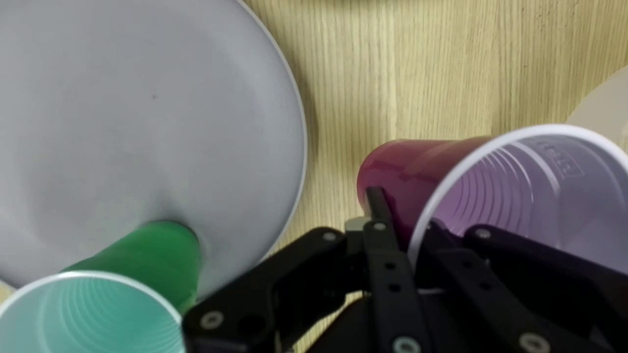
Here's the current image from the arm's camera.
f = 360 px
Operator: When you look at this picture and think about how far things are from the camera, which would you say is nearer, the spot at (209, 155) or the spot at (224, 316)?
A. the spot at (209, 155) B. the spot at (224, 316)
Robot: B
Operator: In this picture, how far from the camera is the spot at (171, 204)?
A. 6.1 in B. 10.8 in
Robot: B
Operator: what depth is the spot at (103, 293) at
A. 2.1 in B. 4.2 in C. 1.0 in D. 8.5 in
Robot: D
Operator: Estimate the camera's range to the spot at (500, 104).
A. 37.1 in B. 20.4 in C. 11.3 in
Robot: C
Operator: What's the z-distance of the spot at (227, 69) from the camera?
A. 10.0 in B. 16.9 in
Robot: A
Operator: How long would a straight line from the spot at (227, 69) to the spot at (171, 204) be?
A. 2.0 in B. 1.0 in C. 9.1 in D. 4.3 in
Robot: D
Operator: I want to know how far the spot at (498, 52) is from the camera.
A. 18.5 in B. 10.8 in
Robot: B
